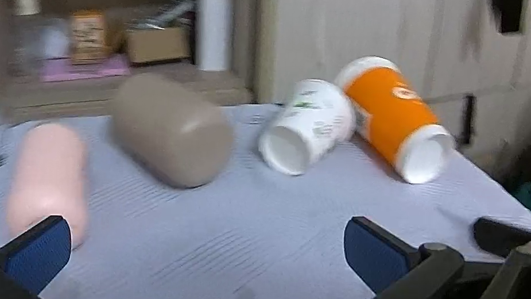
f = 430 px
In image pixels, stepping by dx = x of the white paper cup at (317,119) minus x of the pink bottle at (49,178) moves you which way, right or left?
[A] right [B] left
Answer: A
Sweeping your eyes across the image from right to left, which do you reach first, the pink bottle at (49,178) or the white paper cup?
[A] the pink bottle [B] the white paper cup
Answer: B
